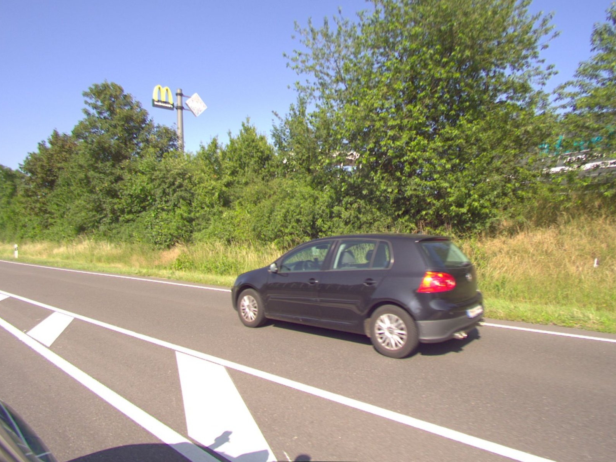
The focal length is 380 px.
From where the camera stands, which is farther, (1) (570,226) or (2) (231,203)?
(2) (231,203)

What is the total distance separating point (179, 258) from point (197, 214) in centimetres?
432

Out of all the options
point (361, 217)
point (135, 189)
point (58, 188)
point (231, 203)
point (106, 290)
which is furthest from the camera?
point (58, 188)

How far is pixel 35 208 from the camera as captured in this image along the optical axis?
35548mm

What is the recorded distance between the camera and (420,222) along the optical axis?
12.7m

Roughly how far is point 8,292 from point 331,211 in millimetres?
10211

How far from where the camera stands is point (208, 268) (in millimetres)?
15249

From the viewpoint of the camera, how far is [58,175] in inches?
1371

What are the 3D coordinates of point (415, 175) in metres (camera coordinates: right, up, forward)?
(3.35, 1.67, 11.88)

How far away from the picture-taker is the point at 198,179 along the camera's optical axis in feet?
64.5

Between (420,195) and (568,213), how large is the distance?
14.3 feet

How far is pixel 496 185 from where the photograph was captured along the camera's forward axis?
11131 mm

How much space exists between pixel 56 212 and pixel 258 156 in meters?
21.1

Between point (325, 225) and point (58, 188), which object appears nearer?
point (325, 225)

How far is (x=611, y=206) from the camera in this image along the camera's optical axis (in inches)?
408

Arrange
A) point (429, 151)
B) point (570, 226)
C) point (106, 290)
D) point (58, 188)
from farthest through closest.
point (58, 188) → point (429, 151) → point (106, 290) → point (570, 226)

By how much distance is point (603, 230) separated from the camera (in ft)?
31.8

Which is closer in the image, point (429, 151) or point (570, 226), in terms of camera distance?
point (570, 226)

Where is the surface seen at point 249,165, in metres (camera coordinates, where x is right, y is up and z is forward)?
(-3.04, 3.31, 19.98)

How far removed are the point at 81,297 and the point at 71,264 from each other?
1543 cm

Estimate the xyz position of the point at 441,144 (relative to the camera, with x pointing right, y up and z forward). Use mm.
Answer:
(3854, 2419, 11009)

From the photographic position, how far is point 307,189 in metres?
14.5

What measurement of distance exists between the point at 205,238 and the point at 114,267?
5.27 meters
